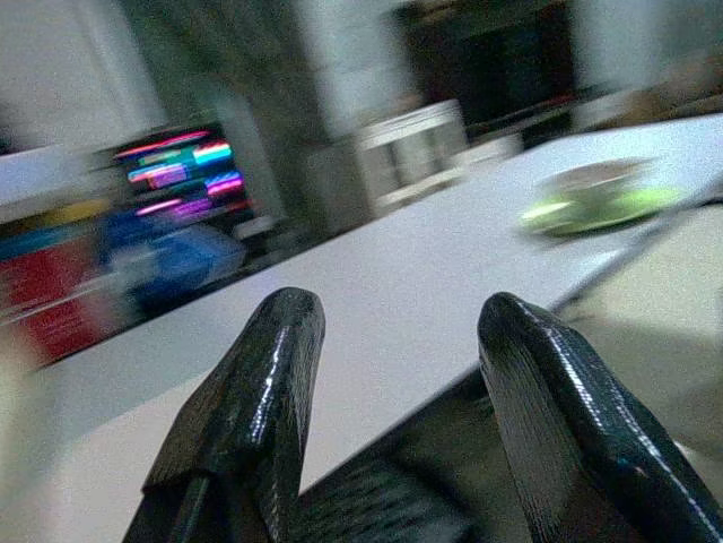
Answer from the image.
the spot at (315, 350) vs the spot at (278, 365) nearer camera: The spot at (278, 365)
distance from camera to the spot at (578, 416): 61 millimeters
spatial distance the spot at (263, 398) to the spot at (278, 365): 7 millimeters
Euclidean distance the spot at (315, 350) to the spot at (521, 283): 492 millimeters
